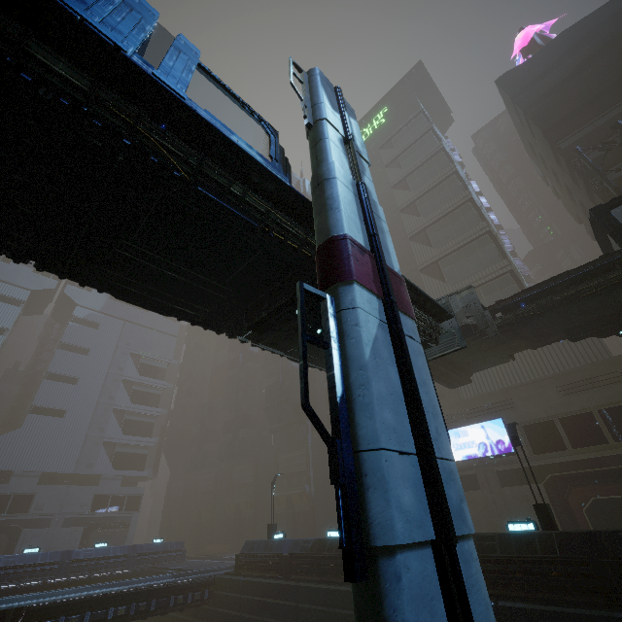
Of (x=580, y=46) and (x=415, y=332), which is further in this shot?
(x=580, y=46)

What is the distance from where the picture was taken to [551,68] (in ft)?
106

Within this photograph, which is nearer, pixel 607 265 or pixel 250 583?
pixel 607 265

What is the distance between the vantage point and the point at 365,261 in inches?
222

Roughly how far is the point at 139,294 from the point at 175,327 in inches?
2941

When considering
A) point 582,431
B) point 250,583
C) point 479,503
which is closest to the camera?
point 250,583

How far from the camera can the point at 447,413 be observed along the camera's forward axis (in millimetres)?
33531

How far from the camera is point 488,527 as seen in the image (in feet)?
84.1

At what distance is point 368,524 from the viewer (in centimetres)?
325

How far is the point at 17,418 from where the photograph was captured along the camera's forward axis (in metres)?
70.4

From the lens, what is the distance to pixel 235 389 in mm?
56156

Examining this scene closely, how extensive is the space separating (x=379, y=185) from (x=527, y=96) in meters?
23.1

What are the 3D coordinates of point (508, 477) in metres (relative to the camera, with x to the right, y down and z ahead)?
(16.49, 13.90, 25.94)

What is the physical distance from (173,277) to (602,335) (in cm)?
2051

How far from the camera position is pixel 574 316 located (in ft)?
53.6

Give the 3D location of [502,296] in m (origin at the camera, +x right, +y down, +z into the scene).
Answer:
(19.87, -1.46, 32.19)

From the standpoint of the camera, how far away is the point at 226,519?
161 feet

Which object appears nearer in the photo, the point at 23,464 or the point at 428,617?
the point at 428,617

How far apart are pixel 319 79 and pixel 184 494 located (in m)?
72.1

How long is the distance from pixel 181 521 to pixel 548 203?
105226 mm

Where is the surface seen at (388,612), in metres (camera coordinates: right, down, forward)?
(0.72, 2.80, 2.89)

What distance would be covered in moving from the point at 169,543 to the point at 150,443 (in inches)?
1182

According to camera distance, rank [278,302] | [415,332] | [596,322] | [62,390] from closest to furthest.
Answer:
[415,332], [278,302], [596,322], [62,390]
